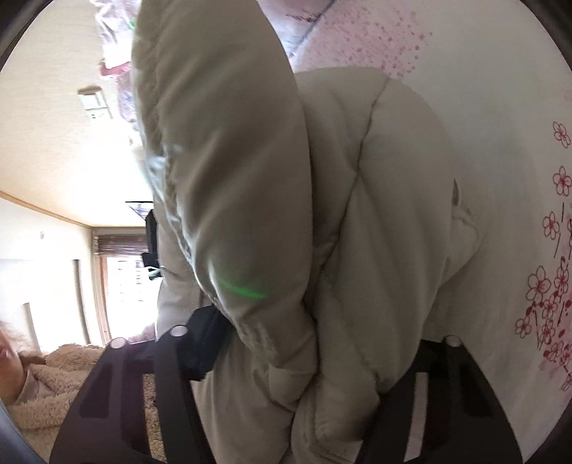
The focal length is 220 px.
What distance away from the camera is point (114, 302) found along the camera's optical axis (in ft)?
10.07

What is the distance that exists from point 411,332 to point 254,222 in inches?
2.43

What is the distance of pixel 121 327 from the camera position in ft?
10.00

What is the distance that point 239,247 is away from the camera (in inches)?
2.44

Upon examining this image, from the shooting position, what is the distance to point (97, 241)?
9.214 feet

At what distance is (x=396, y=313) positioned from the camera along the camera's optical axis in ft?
0.20

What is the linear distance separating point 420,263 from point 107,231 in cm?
421.8

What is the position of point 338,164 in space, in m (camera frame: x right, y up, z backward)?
(0.017, 0.023, -0.066)

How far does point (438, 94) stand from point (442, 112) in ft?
0.04

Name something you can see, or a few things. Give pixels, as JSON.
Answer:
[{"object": "fleece sleeve", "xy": [74, 358]}]

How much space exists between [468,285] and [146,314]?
14.757 ft

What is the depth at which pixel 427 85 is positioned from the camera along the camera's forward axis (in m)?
0.09

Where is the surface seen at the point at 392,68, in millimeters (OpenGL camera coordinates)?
(73, 113, -103)

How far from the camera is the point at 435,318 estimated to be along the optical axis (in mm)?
89

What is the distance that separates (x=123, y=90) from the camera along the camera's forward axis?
1.019 ft
